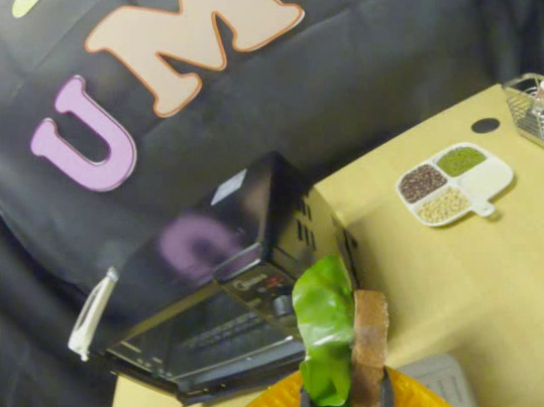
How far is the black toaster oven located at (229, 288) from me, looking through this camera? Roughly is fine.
25 centimeters
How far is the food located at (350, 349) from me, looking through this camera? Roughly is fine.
12 centimeters
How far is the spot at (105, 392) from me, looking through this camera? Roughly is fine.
78 centimeters
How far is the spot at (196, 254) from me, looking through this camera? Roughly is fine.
33 centimeters
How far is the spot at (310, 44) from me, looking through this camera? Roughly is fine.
57 centimeters
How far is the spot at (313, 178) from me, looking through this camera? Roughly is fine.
76 centimeters
